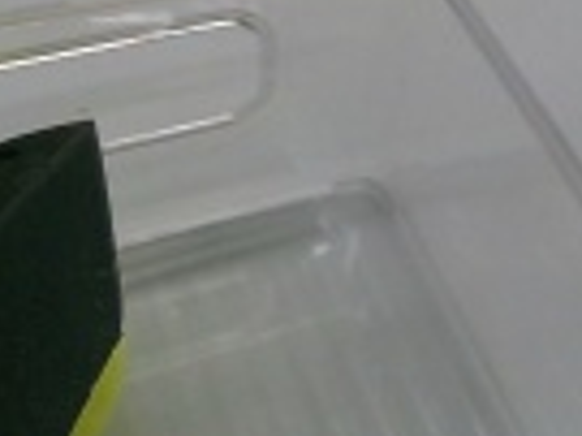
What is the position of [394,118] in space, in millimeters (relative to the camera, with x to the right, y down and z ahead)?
(29, -27, 256)

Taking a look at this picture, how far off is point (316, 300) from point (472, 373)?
0.041 meters

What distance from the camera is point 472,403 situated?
20.9 cm

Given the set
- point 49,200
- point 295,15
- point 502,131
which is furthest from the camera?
point 295,15

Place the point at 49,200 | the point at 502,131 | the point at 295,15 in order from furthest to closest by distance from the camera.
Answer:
the point at 295,15
the point at 502,131
the point at 49,200

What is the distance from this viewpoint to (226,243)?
9.28 inches

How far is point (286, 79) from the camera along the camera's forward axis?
251 mm

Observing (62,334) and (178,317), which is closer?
(62,334)

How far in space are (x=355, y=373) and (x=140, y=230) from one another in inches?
2.57

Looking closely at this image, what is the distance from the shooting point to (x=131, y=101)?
266 mm

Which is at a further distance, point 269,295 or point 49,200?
point 269,295

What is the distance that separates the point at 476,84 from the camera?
193 mm

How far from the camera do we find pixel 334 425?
205mm

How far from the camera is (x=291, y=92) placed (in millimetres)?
261

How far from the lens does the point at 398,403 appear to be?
0.209m

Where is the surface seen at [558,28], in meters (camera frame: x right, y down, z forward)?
(0.086, -0.061, 0.294)

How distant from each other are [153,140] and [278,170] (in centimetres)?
3.5

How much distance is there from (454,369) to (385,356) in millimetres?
16

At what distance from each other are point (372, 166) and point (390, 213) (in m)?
0.017

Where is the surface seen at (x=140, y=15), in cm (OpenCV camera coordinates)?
(-2.9, -4.0, 19.5)

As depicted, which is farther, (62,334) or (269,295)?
(269,295)

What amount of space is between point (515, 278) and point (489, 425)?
3.7 cm

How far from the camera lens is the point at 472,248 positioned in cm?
23.3
